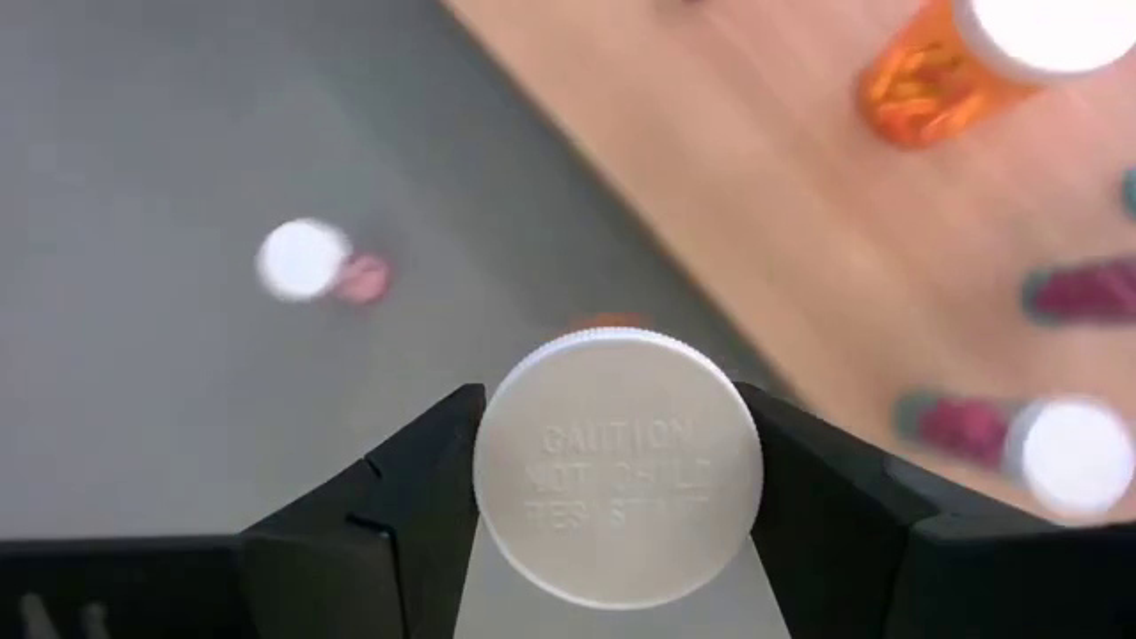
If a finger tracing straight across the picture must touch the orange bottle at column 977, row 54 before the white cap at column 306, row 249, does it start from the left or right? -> Right
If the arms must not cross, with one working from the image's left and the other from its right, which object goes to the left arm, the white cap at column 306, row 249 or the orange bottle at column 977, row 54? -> The white cap
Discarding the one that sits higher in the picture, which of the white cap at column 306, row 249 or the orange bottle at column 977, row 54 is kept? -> The white cap
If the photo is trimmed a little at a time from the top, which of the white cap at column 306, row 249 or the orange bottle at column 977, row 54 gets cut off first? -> The orange bottle
